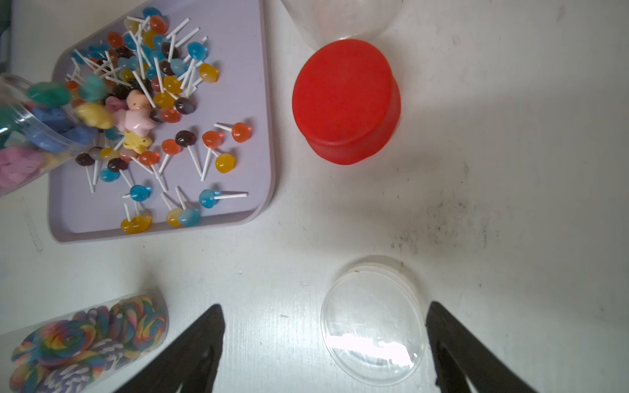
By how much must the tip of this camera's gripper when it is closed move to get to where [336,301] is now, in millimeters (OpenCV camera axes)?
(11, 21, 60)

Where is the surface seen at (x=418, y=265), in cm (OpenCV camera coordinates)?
(6.3, 4.4, 14.1)

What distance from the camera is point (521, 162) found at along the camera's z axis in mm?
128

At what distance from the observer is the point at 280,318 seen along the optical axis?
0.168 meters

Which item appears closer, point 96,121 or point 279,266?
point 279,266

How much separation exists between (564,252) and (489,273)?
3.8 cm

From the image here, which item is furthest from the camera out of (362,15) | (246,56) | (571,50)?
(246,56)

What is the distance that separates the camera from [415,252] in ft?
0.467

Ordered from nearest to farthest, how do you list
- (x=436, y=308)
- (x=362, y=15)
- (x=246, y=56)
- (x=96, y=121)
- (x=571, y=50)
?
1. (x=436, y=308)
2. (x=571, y=50)
3. (x=362, y=15)
4. (x=246, y=56)
5. (x=96, y=121)

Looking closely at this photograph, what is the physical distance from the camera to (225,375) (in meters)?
0.180

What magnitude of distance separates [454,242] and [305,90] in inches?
5.06

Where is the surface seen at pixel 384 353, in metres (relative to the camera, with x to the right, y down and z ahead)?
(0.042, 0.098, 0.144)

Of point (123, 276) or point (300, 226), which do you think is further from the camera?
point (123, 276)

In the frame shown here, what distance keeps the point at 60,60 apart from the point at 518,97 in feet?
1.597

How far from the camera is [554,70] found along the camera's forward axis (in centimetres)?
12.6

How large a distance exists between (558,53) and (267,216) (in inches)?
8.20

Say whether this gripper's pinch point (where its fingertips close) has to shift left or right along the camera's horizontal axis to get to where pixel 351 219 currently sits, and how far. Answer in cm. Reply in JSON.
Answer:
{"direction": "right", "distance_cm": 2.2}

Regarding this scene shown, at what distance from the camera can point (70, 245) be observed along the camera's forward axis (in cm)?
25.4

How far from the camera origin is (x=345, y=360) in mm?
151

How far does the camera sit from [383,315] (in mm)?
145

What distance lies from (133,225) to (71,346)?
9.0 cm

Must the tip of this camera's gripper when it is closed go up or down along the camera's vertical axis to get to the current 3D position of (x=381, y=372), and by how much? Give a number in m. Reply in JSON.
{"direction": "down", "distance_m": 0.059}

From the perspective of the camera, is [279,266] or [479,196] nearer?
[479,196]

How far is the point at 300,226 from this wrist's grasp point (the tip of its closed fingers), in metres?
0.079

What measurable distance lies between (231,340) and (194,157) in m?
0.148

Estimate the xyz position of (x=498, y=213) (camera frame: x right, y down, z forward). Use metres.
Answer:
(0.105, 0.011, 0.130)

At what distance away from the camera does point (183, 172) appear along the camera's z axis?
0.663 ft
